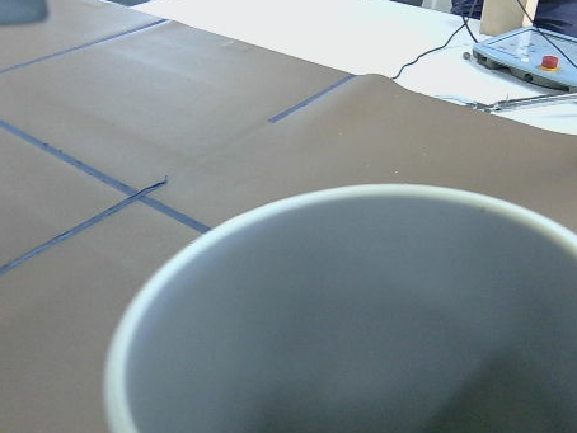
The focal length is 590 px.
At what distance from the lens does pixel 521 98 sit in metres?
1.009

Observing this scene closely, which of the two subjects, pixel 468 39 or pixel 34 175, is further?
pixel 468 39

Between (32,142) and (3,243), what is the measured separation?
190 millimetres

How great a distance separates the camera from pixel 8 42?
957 mm

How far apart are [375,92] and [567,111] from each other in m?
0.379

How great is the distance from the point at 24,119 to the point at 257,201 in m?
0.343

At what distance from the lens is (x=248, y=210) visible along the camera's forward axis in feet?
1.893

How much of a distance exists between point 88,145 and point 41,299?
0.252m

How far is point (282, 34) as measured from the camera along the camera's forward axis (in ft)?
4.230

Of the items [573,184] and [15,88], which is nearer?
[573,184]

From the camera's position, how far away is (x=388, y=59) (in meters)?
1.183

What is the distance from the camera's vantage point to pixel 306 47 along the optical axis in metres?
1.225

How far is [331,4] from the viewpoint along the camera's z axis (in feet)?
4.882

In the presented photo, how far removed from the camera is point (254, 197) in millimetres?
595

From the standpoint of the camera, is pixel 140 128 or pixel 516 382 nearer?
pixel 516 382

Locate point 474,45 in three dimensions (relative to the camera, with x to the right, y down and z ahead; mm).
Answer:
(374, -345, 1152)

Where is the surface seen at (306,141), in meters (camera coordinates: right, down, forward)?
(0.022, -0.088, 0.687)

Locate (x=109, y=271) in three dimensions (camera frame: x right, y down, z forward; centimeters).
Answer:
(-15.0, 4.6, 50.5)

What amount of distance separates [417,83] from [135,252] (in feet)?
2.369

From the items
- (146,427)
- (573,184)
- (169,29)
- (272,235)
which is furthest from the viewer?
(169,29)

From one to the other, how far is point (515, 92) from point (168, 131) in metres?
0.657

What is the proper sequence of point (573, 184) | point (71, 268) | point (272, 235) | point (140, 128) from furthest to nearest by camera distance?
point (140, 128) → point (573, 184) → point (71, 268) → point (272, 235)

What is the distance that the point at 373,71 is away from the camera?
1.127 meters
